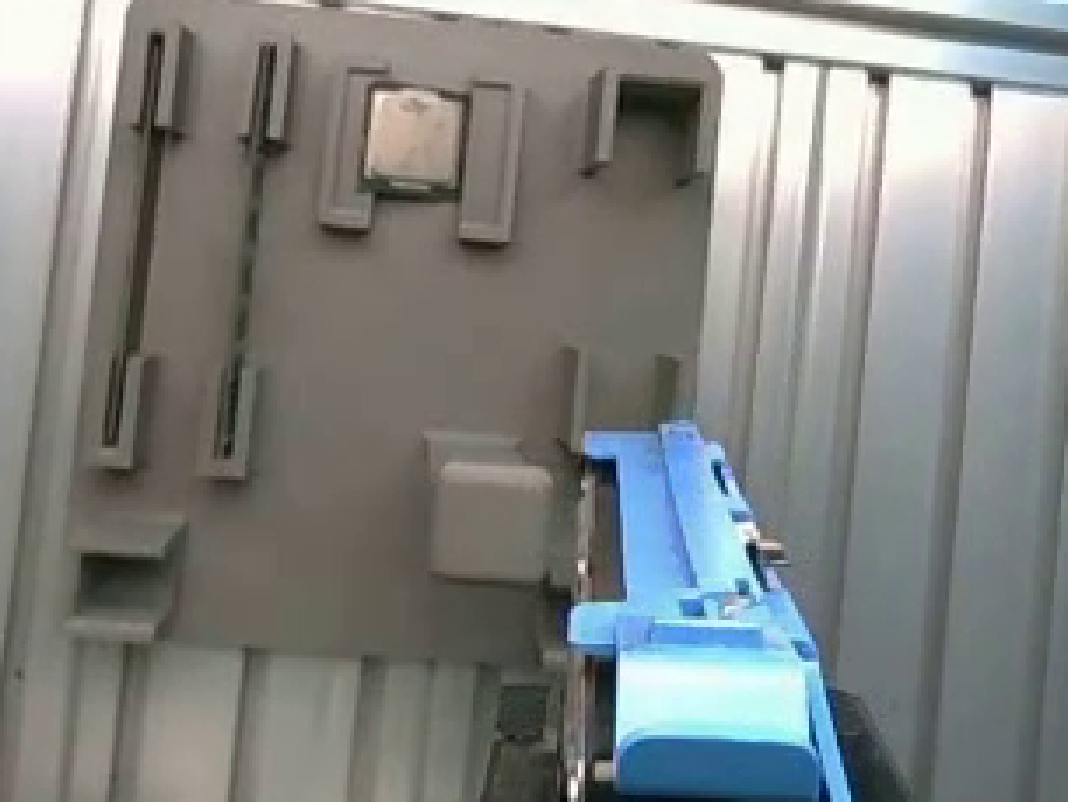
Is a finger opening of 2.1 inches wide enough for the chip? yep
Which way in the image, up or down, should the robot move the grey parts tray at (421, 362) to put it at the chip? up
